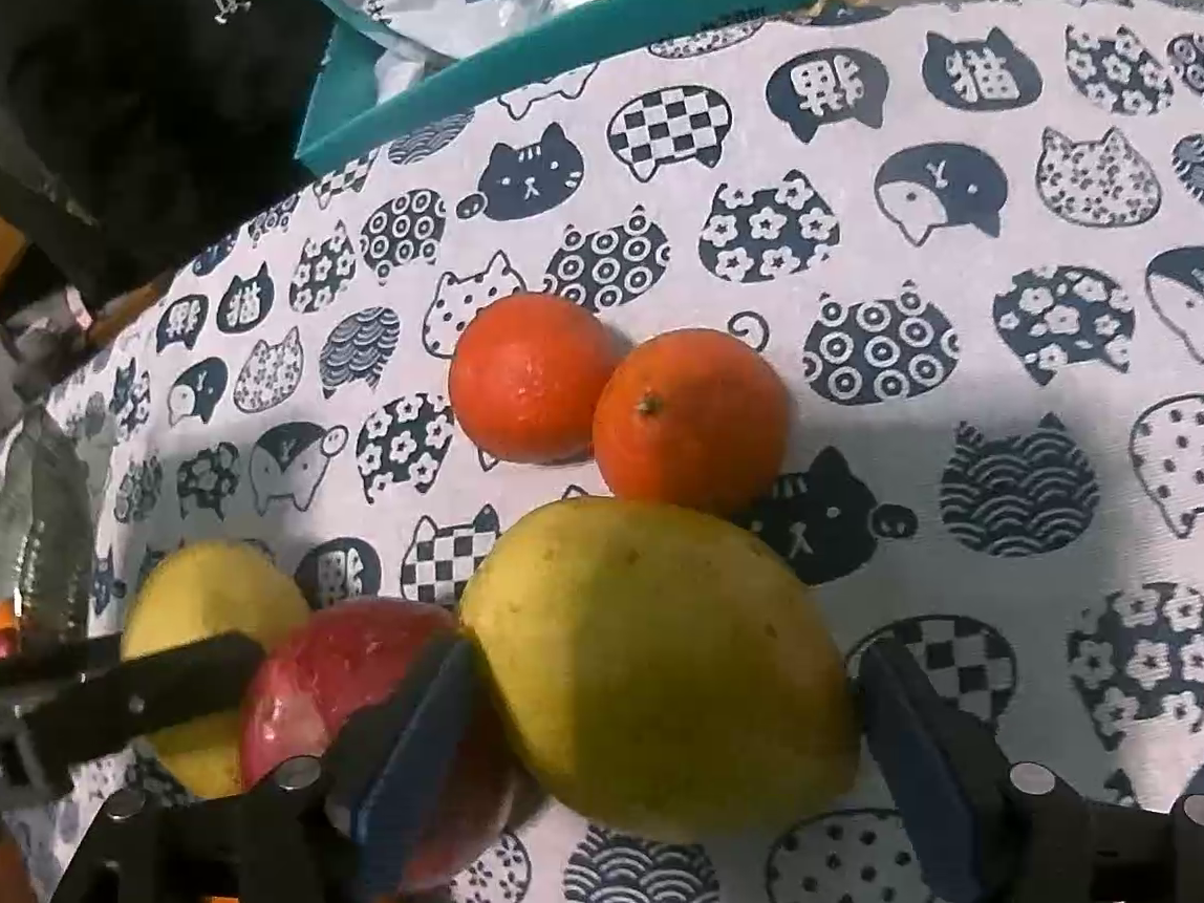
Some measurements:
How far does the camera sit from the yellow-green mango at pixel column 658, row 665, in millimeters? About 101 millimeters
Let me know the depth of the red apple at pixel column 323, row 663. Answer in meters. About 0.118 meters
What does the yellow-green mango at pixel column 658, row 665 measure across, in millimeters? About 60 millimeters
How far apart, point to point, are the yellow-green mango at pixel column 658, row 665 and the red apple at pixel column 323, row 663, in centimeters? About 7.3 centimeters
